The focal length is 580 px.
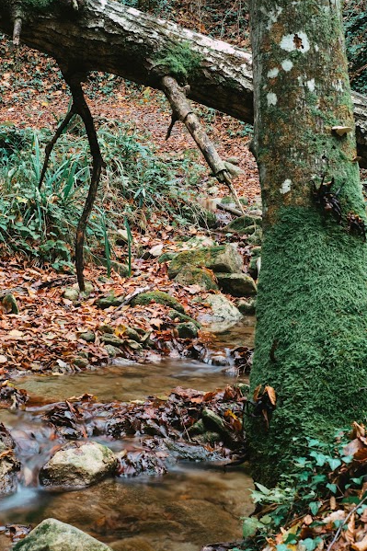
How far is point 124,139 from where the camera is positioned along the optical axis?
10.7 meters

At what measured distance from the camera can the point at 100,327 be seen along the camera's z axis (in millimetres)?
6153

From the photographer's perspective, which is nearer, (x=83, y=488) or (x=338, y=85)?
(x=338, y=85)

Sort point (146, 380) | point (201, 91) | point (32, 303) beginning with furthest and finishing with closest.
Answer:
point (32, 303)
point (146, 380)
point (201, 91)

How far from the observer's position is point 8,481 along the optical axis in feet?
11.9

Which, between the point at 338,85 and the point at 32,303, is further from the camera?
the point at 32,303

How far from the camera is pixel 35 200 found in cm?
813

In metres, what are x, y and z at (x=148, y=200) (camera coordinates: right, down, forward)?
(-0.59, -1.28, 9.88)

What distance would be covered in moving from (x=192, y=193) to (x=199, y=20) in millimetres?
10202

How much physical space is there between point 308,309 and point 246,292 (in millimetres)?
5500

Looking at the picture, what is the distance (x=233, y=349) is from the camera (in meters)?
6.19

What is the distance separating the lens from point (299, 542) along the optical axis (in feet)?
6.45

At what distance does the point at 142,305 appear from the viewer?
686 cm

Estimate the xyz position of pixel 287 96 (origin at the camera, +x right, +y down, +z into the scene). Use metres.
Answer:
(0.47, -0.82, 2.67)

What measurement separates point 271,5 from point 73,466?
114 inches

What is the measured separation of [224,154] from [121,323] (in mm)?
9020

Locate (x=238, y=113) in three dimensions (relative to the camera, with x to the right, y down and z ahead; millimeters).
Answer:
(339, -995, 3592)

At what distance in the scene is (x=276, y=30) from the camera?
2.70 m

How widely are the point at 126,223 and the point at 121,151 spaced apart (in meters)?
2.84

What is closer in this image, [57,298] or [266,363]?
[266,363]

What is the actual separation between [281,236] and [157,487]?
1.94 metres

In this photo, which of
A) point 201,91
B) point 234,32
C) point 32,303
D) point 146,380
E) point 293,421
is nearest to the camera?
point 293,421

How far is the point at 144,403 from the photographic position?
184 inches
